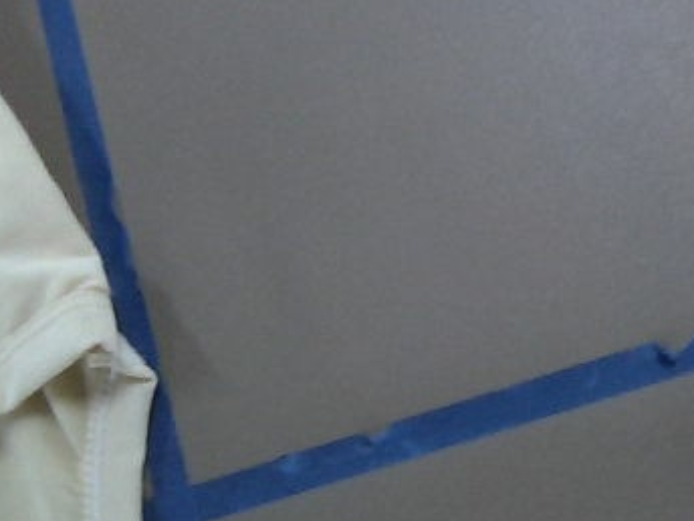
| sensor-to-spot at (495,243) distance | 23.4 centimetres. |
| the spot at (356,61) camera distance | 25.6 centimetres. |
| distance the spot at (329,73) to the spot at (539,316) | 8.8 centimetres. |
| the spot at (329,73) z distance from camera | 25.7 centimetres. |
